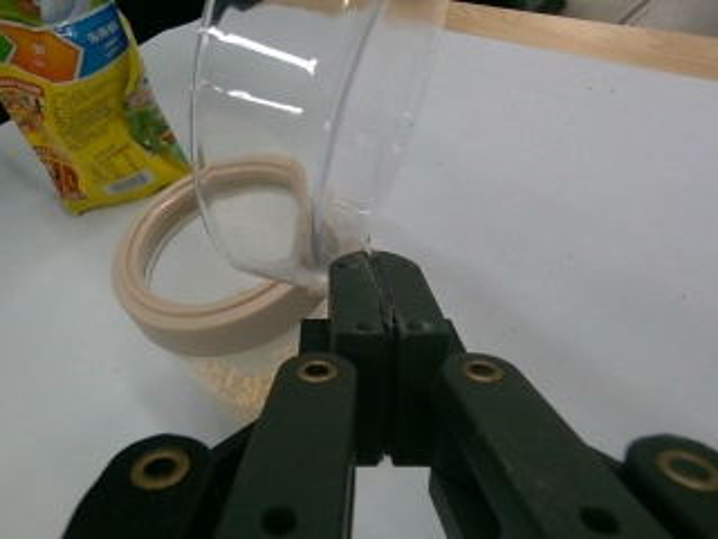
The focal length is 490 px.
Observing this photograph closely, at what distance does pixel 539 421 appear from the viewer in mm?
64

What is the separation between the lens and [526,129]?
12.05 inches

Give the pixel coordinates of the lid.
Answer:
[306,135]

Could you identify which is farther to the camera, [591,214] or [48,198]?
[48,198]

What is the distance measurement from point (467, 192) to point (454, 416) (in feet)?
0.736

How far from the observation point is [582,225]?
0.248 meters

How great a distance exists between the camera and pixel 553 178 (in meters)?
0.274

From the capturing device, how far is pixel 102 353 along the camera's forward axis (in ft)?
0.842

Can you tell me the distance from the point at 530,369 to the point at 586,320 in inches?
1.36

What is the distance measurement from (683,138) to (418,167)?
0.143m

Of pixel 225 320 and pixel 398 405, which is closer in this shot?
pixel 398 405

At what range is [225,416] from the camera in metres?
0.218

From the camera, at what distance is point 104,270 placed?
0.302 meters

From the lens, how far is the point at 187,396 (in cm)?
22.9

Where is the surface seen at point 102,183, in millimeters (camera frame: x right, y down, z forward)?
(-172, -58, 315)

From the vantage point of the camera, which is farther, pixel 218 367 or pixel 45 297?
pixel 45 297

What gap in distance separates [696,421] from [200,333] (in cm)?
17.4

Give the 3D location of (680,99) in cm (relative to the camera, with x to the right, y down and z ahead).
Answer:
(18.8, -9.9, 29.5)
